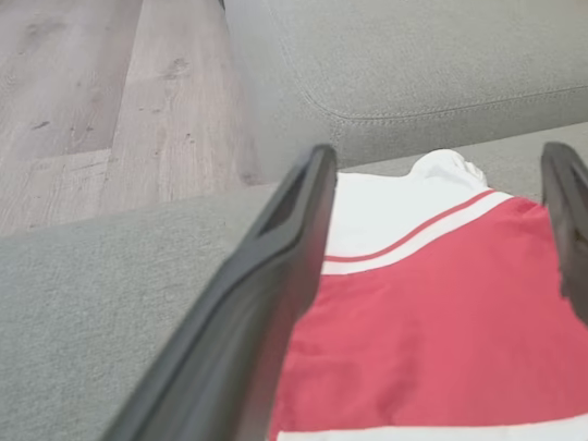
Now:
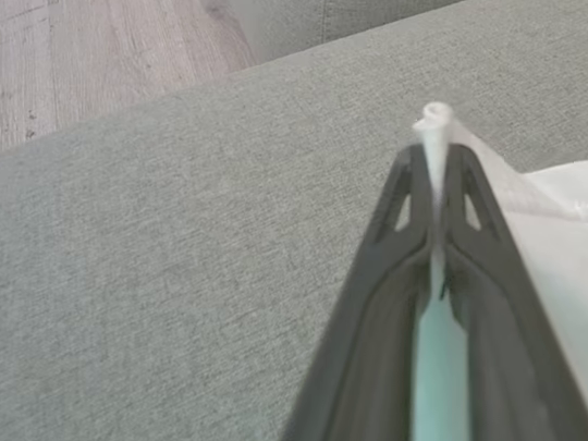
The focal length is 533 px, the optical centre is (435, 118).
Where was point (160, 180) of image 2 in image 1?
[177, 237]
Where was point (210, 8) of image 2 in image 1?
[243, 174]
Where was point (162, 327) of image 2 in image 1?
[155, 320]
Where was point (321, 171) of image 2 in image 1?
hidden
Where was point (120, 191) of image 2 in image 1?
[147, 242]
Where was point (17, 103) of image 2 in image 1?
hidden
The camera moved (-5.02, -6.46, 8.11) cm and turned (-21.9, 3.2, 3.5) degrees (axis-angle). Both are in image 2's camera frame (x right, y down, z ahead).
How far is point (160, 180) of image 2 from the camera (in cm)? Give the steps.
In image 1: (177, 237)
Lens distortion: small
With the camera's turn undone = (177, 237) rotated by (21.9, -3.2, -3.5) degrees = (145, 48)
Shift in y = 48 - 180 = -132 px
Pixels from centre = 48 - 118 = -70 px
Depth = (focal length * move down - pixels from centre * move ahead) / shift = (533 * (-6.46) - (-70) * 8.11) / (-132) = (-3443.18 - (-567.7)) / (-132) = -2875.48 / (-132) = 21.8 cm
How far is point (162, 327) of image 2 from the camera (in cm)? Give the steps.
In image 1: (155, 320)
Lens distortion: small
With the camera's turn undone = (155, 320) rotated by (21.9, -3.2, -3.5) degrees = (144, 127)
Shift in y = 127 - 327 = -200 px
Pixels from centre = 127 - 118 = 9 px
Depth = (focal length * move down - pixels from centre * move ahead) / shift = (533 * (-6.46) - 9 * 8.11) / (-200) = (-3443.18 - 72.99) / (-200) = -3516.17 / (-200) = 17.6 cm
